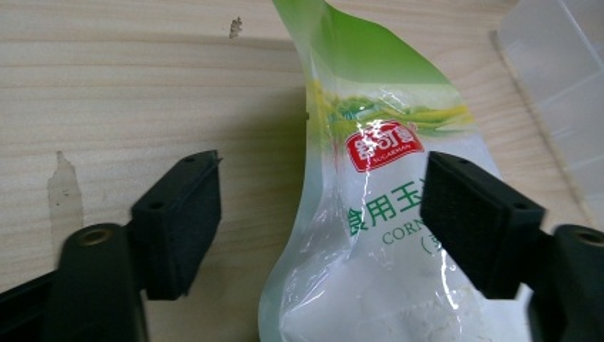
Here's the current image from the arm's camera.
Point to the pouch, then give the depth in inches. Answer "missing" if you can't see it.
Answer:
(371, 187), 5.0 in
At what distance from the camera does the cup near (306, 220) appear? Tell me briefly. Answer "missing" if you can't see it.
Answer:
missing
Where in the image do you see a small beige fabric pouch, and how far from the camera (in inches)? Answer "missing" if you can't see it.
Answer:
missing
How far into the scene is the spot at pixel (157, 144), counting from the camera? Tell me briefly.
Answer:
It's 5.1 in away.
